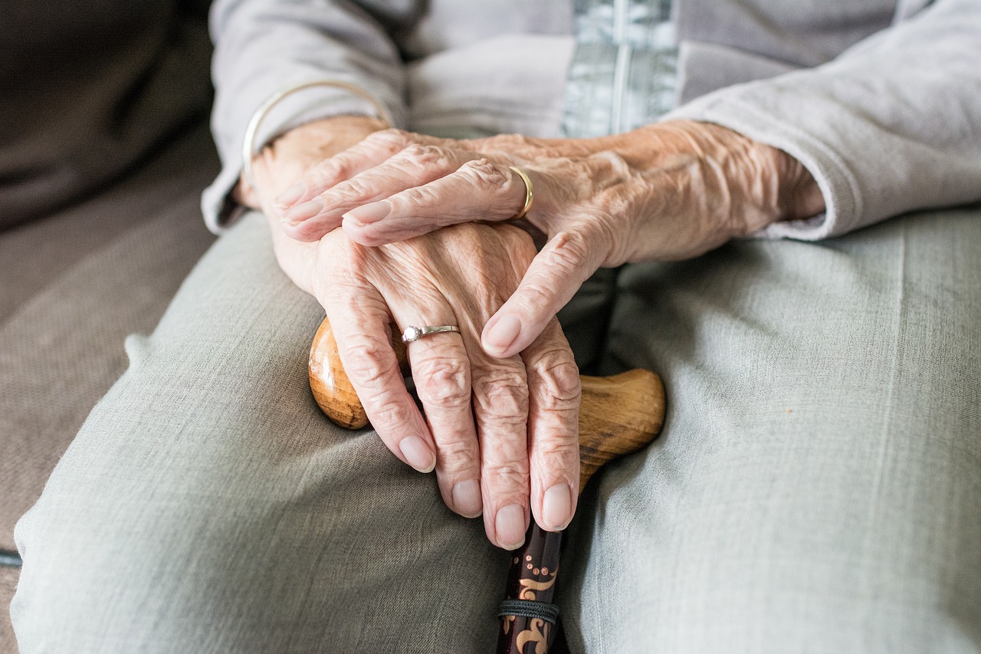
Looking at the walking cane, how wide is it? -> My estimate is 4.1 in.
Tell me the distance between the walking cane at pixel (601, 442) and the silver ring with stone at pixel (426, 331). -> Somewhere around 3.0 in.
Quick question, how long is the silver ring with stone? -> It's 0.7 in long.
